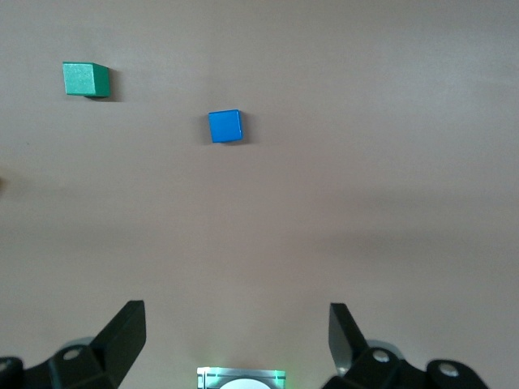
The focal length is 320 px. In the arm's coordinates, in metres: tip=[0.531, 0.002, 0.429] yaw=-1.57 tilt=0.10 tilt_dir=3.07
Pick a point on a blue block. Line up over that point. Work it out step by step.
Blue block: at (224, 121)
Where the gripper would land: (255, 177)
Gap right in the image: about -0.048 m
Gap up in the image: about 0.101 m
Image right, in the arm's axes = (cos(yaw), sin(yaw)) = (cos(-1.57), sin(-1.57)) = (0.001, -1.000)
Image up, in the arm's axes = (-sin(yaw), cos(yaw)) = (1.000, 0.001)
Move = gap right * image right + gap up * image up = -0.048 * (0.001, -1.000) + 0.101 * (1.000, 0.001) = (0.101, 0.048) m
Target = tip + move = (0.531, 0.002) + (0.101, 0.048) = (0.632, 0.050) m
Distance to move = sqrt(0.101^2 + 0.048^2) = 0.112 m
Lined up to begin with (within 0.02 m)? 0.112 >= 0.02, so no
